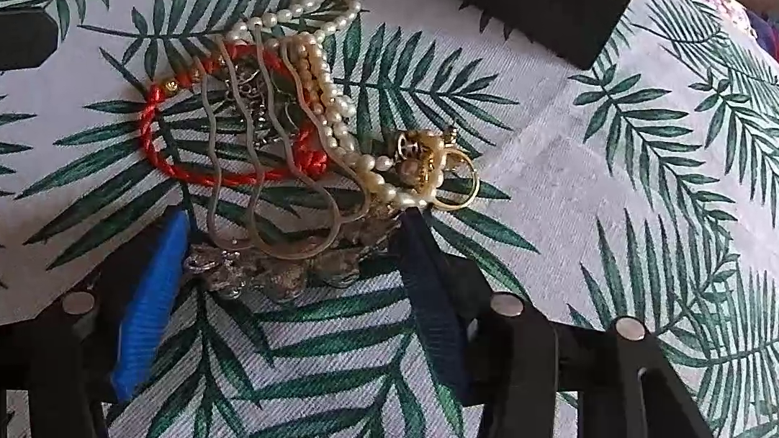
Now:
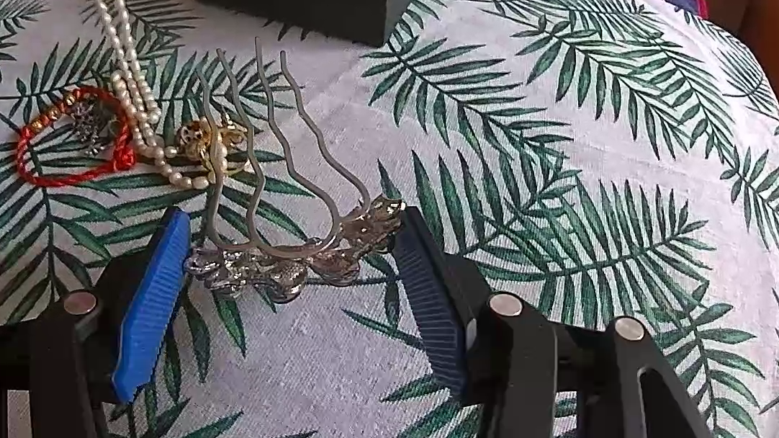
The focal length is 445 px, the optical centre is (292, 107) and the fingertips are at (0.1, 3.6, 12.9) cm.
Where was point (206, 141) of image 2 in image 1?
[430, 161]
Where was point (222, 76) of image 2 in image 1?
[423, 66]
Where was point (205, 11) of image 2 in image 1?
out of view
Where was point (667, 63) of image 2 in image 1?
out of view
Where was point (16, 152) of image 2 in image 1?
[139, 120]
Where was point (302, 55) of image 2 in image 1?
[508, 59]
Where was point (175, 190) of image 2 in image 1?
[366, 216]
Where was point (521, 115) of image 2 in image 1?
[703, 184]
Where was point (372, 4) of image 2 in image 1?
[602, 23]
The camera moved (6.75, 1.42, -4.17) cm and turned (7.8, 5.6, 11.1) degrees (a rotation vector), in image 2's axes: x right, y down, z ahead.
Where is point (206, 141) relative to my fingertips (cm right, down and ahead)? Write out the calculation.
Same point in image 1: (430, 161)
Lens distortion: small
With the camera's turn undone = (430, 161) rotated by (-7.8, -5.6, -11.1) degrees = (400, 198)
Parallax in x = 400 - 206 = 194 px
Pixels from centre = 400 - 292 = 108 px
Depth = (focal length * move right - pixels from centre * move ahead) / parallax = (445 * 6.75 - 108 * (-4.17)) / 194 = (3003.75 - (-450.36)) / 194 = 3454.11 / 194 = 17.8 cm
Right of the camera = (x - centre x) * depth / focal length = (206 - 292) * 17.8 / 445 = -3.4 cm
Down from the camera = (y - centre y) * depth / focal length = (141 - 107) * 17.8 / 445 = 1.4 cm
From the fingertips = (right, down, depth) - fingertips = (-3.4, 1.4, 17.8) - (0.1, 3.6, 12.9) = (-3.5, -2.2, 4.9) cm
If I closed now, would that point be between the fingertips? no
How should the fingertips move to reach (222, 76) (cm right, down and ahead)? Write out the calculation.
Same point in image 1: (423, 66)
Lens distortion: small
With the camera's turn undone = (423, 66) rotated by (-7.8, -5.6, -11.1) degrees = (372, 107)
Parallax in x = 372 - 222 = 150 px
Pixels from centre = 372 - 292 = 80 px
Depth = (focal length * move right - pixels from centre * move ahead) / parallax = (445 * 6.75 - 80 * (-4.17)) / 150 = (3003.75 - (-333.6)) / 150 = 3337.35 / 150 = 22.2 cm
Right of the camera = (x - centre x) * depth / focal length = (222 - 292) * 22.2 / 445 = -3.5 cm
Down from the camera = (y - centre y) * depth / focal length = (76 - 107) * 22.2 / 445 = -1.5 cm
From the fingertips = (right, down, depth) - fingertips = (-3.5, -1.5, 22.2) - (0.1, 3.6, 12.9) = (-3.6, -5.1, 9.3) cm
If I closed now, would that point be between the fingertips? no
